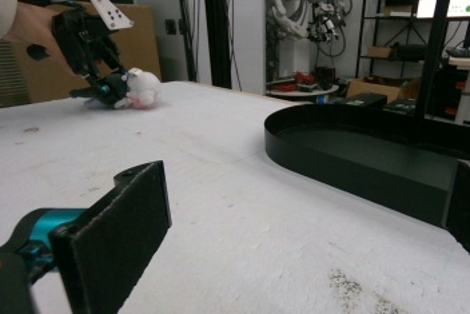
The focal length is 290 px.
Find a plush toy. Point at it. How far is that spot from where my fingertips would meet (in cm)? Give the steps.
Where the fingertips would meet: pixel (297, 177), depth ≈ 11.2 cm
Plush toy: pixel (142, 95), depth ≈ 47.5 cm
Ahead = object depth - fingertip depth = 47.5 - 11.2 = 36.3 cm
Right of the fingertips ≈ -22.6 cm
Down from the fingertips ≈ -11.2 cm
Distance = √(ahead² + right² + down²) = √(36.3² + (-22.6)² + (-11.2)²) = 44.2 cm
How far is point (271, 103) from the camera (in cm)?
52.4
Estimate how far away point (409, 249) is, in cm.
18.5
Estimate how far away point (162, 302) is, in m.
0.15
